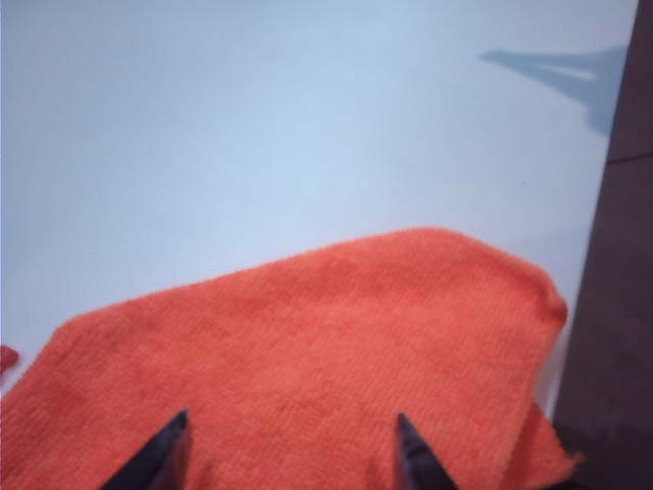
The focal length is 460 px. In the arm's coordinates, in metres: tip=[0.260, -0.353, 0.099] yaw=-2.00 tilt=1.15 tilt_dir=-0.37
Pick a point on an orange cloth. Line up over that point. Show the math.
Orange cloth: at (293, 357)
Spot straight below the gripper: (325, 484)
Gap right in the picture ≈ -0.013 m
Gap up in the picture ≈ 0.041 m
Picture right, in the arm's axes = (cos(yaw), sin(yaw)) = (cos(-2.00), sin(-2.00)) = (-0.416, -0.909)
Picture up, in the arm's axes = (-sin(yaw), cos(yaw)) = (0.909, -0.416)
Move = gap right × picture right + gap up × picture up = -0.013 × (-0.416, -0.909) + 0.041 × (0.909, -0.416) = (0.043, -0.005) m
Goal = tip + move = (0.260, -0.353) + (0.043, -0.005) = (0.303, -0.358) m
Length of the move = √(0.043² + (-0.005)²) = 0.043 m
Lined up before the move (within 0.02 m)? 0.043 ≥ 0.02, so no
